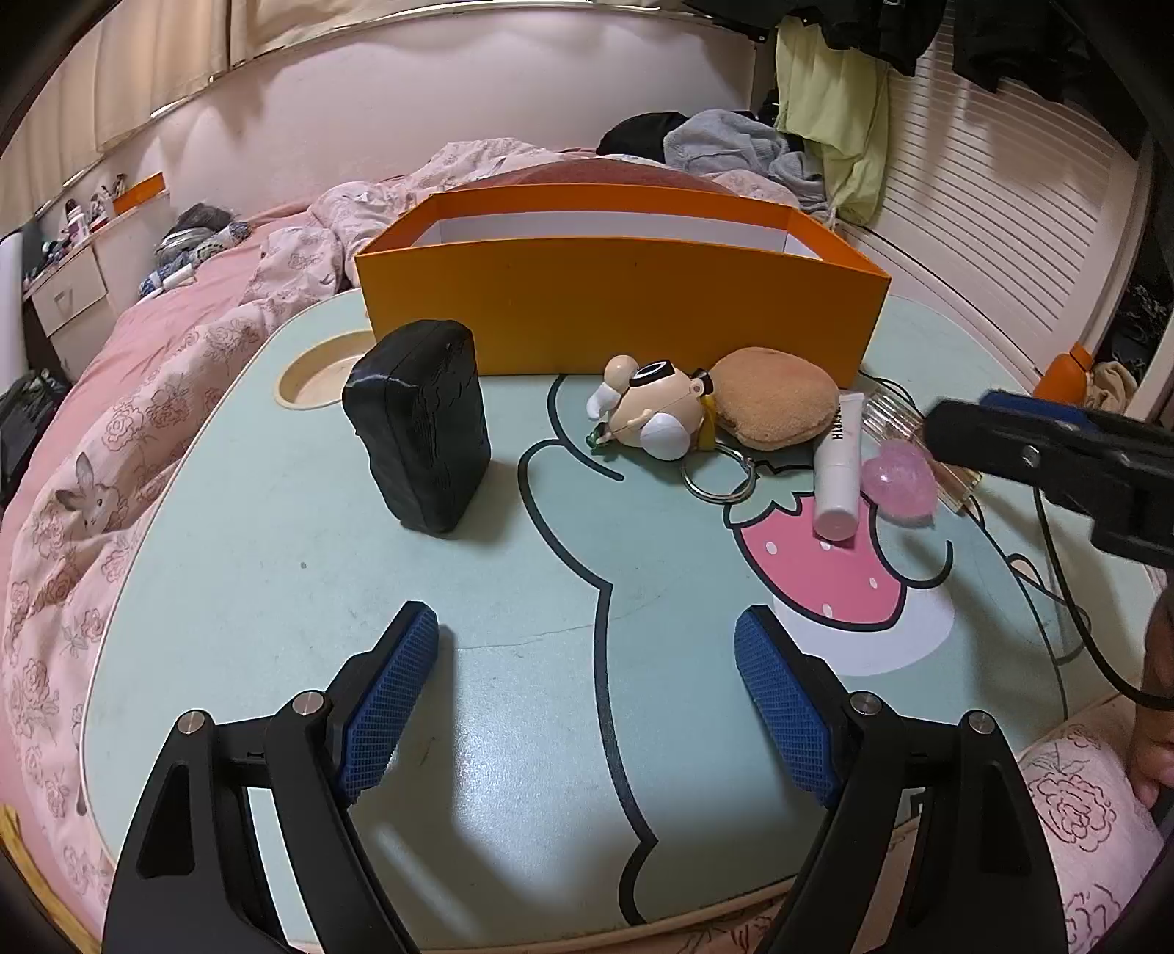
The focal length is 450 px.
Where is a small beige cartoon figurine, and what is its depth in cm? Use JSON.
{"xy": [654, 405], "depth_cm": 14.5}
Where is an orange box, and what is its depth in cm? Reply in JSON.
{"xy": [564, 279], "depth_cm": 16.2}
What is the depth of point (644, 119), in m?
0.899
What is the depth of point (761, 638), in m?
0.096
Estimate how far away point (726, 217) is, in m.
0.244
